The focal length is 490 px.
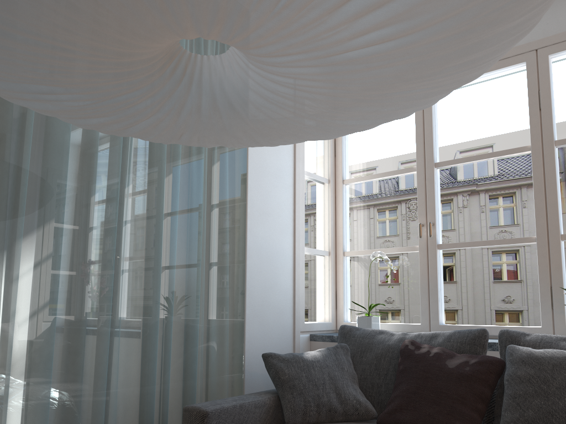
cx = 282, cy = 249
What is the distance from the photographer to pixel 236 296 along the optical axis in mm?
2719

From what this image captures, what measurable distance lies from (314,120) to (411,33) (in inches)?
15.8

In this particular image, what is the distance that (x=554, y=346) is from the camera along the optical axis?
210 cm

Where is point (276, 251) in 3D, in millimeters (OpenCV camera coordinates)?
(-43, 17, 3021)

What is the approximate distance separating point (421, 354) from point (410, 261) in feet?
204

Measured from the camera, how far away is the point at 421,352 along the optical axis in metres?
2.32

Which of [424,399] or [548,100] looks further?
[548,100]

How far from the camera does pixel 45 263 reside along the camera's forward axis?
1.90m

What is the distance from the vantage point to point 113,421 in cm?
208

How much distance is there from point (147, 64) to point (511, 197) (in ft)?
199

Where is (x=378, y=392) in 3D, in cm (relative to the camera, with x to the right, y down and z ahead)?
(47, 71, 241)

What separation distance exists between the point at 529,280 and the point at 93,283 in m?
58.7

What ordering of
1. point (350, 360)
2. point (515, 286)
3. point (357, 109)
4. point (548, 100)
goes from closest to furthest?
point (357, 109) → point (350, 360) → point (548, 100) → point (515, 286)

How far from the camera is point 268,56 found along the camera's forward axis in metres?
0.95

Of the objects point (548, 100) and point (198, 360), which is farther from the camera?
point (548, 100)

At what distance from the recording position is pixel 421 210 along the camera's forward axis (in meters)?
3.17

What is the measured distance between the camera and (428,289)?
10.1 ft

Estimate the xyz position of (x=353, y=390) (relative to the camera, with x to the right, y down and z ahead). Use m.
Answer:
(0.35, 0.69, 2.39)

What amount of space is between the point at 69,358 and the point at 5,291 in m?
0.36

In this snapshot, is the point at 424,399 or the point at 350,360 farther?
the point at 350,360

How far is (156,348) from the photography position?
89.8 inches

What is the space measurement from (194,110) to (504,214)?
6038 centimetres

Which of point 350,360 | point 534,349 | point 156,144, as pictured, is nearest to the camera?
point 534,349
